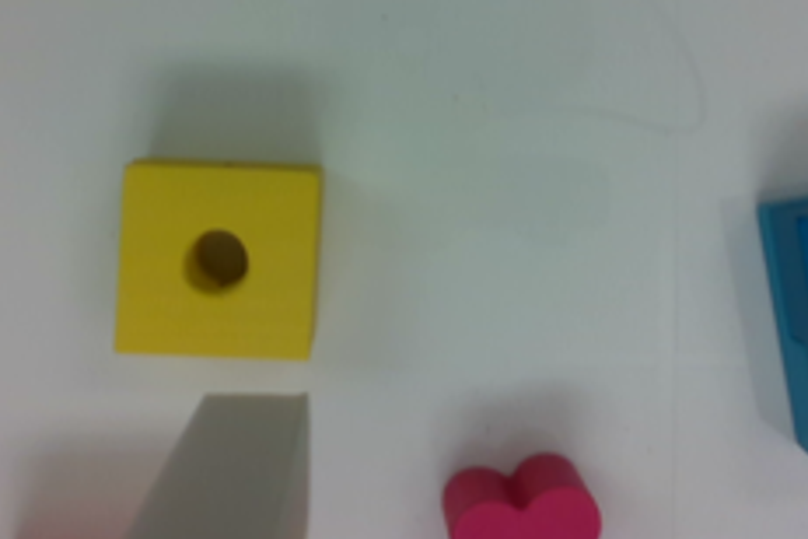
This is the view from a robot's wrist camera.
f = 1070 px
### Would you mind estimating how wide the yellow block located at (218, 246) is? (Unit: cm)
Maybe 5.0 cm.

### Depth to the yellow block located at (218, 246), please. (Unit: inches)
11.6 in or so.

